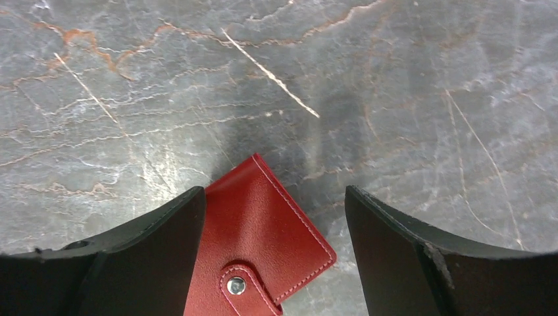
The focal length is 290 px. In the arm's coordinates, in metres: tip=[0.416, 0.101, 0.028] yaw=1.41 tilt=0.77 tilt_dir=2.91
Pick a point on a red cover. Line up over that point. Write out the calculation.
Red cover: pixel (264, 246)
Spot straight below the gripper: (275, 191)
Gap right in the image ~ -0.006 m
Gap up in the image ~ -0.029 m
Image right, in the arm's axes = (cos(yaw), sin(yaw)) = (cos(1.41), sin(1.41)) = (0.160, 0.987)
Image up, in the arm's axes = (-sin(yaw), cos(yaw)) = (-0.987, 0.160)
Move = gap right * image right + gap up * image up = -0.006 * (0.160, 0.987) + (-0.029) * (-0.987, 0.160) = (0.028, -0.011) m
Target = tip + move = (0.416, 0.101) + (0.028, -0.011) = (0.444, 0.090) m
Distance to move = sqrt(0.028**2 + (-0.011)**2) = 0.030 m
Lined up already (within 0.02 m)? 0.030 >= 0.02, so no
